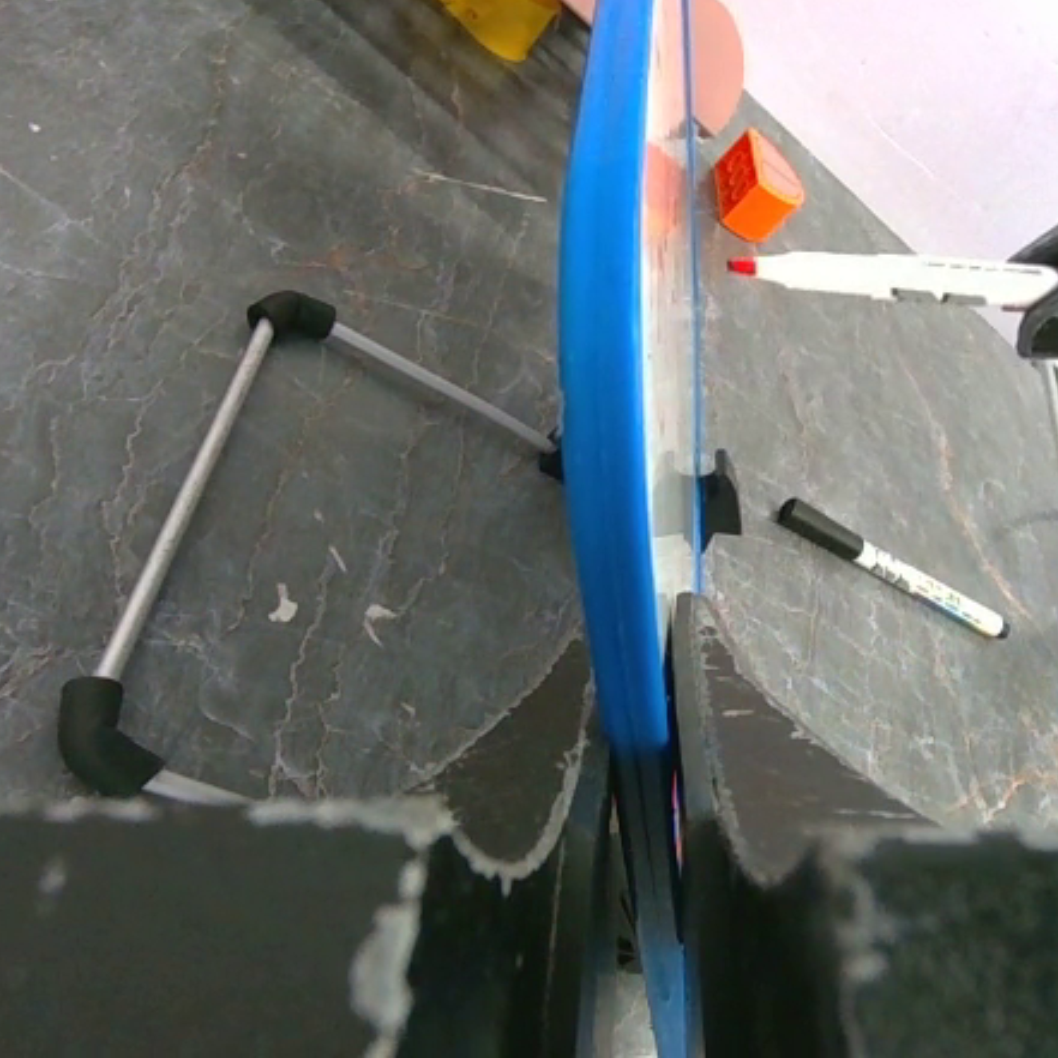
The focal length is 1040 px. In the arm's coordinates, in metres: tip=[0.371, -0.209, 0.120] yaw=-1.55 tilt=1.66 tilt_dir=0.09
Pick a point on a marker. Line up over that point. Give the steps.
Marker: pixel (800, 517)
Where the gripper would land: (336, 898)
Gap right in the image ~ 0.153 m
Gap up in the image ~ 0.198 m
Image right, in the arm's axes = (cos(yaw), sin(yaw)) = (cos(-1.55), sin(-1.55)) = (0.021, -1.000)
Image up, in the arm's axes = (-sin(yaw), cos(yaw)) = (1.000, 0.021)
Move = gap right * image right + gap up * image up = 0.153 * (0.021, -1.000) + 0.198 * (1.000, 0.021) = (0.201, -0.149) m
Goal = tip + move = (0.371, -0.209) + (0.201, -0.149) = (0.572, -0.358) m
Distance to move = sqrt(0.201**2 + (-0.149)**2) = 0.250 m
Lined up before moving (within 0.02 m)? 0.250 >= 0.02, so no
